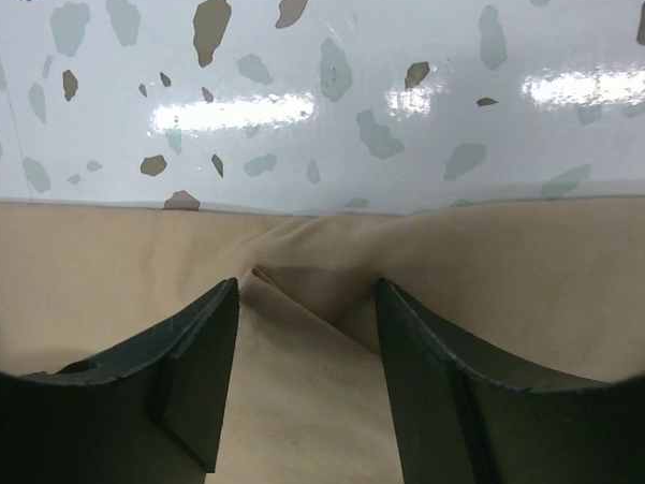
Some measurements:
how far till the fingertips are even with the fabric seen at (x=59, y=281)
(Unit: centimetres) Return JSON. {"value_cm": 3.8}
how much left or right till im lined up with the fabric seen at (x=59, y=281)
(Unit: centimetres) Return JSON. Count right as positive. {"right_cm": -12.6}
